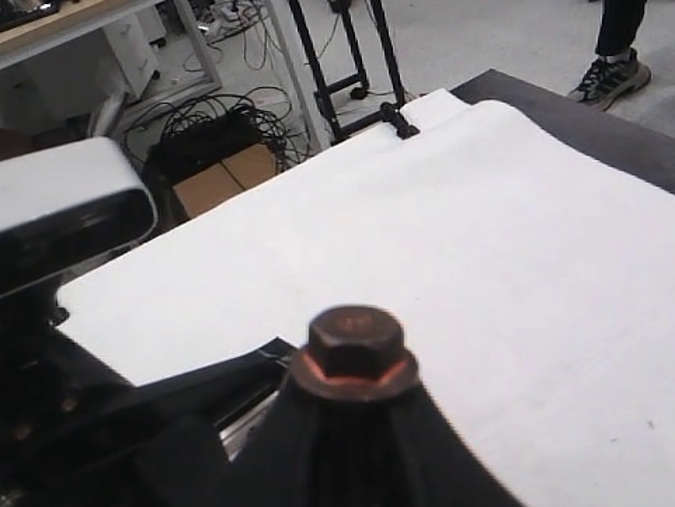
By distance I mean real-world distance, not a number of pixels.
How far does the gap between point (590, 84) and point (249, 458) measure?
6.864ft

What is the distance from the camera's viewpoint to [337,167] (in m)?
0.717

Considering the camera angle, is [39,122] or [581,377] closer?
[581,377]

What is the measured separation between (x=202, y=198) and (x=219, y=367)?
1727mm

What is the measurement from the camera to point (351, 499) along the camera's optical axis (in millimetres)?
110

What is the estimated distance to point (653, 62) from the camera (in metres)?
2.096

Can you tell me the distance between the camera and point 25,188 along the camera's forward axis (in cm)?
16.3

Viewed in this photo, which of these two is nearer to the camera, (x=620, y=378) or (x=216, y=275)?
(x=620, y=378)

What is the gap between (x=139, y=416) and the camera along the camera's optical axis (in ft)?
0.624

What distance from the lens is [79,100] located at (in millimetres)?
2787

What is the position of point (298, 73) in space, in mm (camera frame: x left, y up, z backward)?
(115, 526, -2003)

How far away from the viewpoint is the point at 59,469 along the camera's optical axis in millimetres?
176

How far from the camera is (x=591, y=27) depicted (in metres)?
2.390

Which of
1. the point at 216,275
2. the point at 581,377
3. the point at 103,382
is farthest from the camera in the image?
the point at 216,275

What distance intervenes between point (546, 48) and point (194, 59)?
163.6 cm

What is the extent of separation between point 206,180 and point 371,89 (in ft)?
2.749

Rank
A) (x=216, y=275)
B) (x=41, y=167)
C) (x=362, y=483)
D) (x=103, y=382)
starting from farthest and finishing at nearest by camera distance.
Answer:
(x=216, y=275)
(x=103, y=382)
(x=41, y=167)
(x=362, y=483)

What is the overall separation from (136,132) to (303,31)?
0.999 m

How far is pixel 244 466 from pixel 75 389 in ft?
0.373

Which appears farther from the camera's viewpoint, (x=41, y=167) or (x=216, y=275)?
(x=216, y=275)

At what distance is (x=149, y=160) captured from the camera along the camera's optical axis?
2.053 metres

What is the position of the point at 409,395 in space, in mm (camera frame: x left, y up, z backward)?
(-11, -21, -105)

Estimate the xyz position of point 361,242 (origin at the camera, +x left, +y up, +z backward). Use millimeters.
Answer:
(-21, 10, -613)
